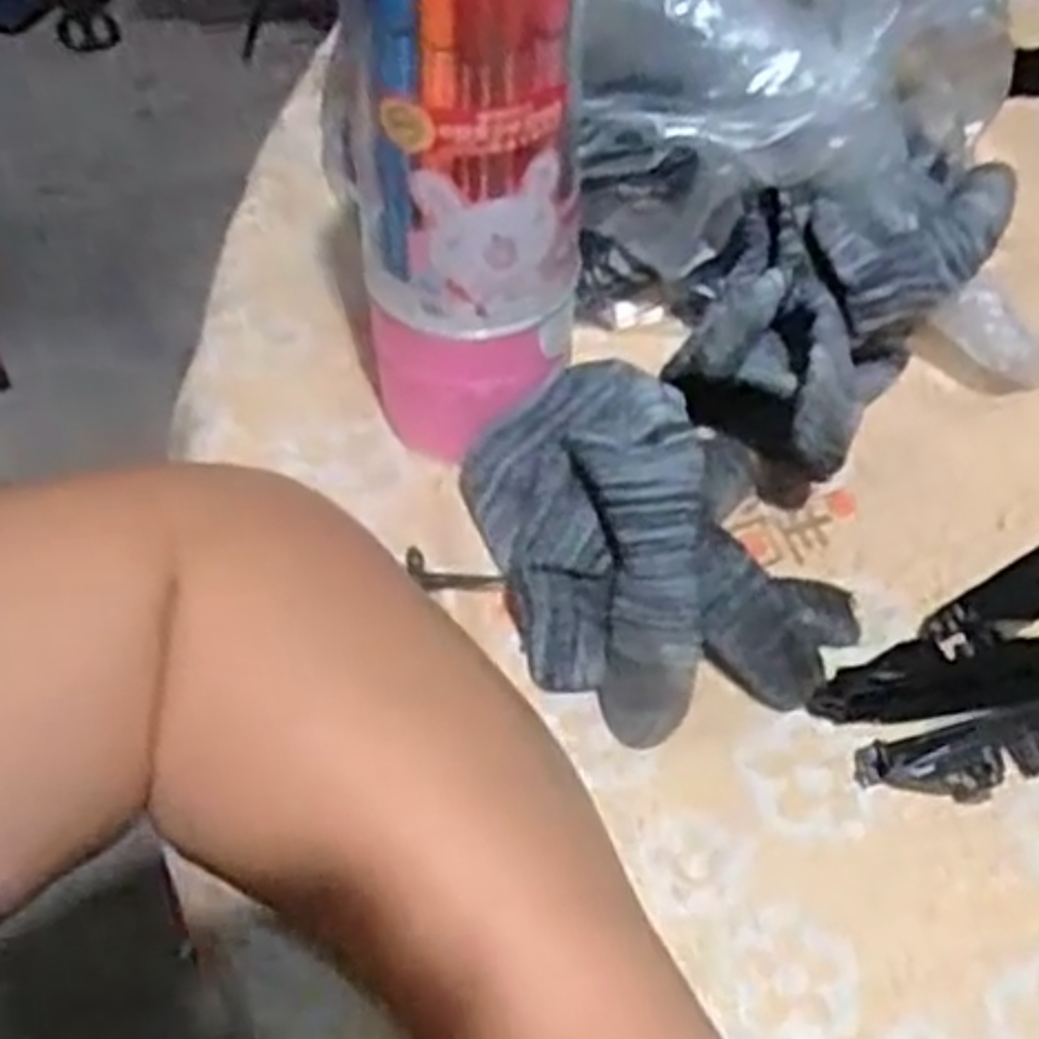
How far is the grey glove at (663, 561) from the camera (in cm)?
37.1
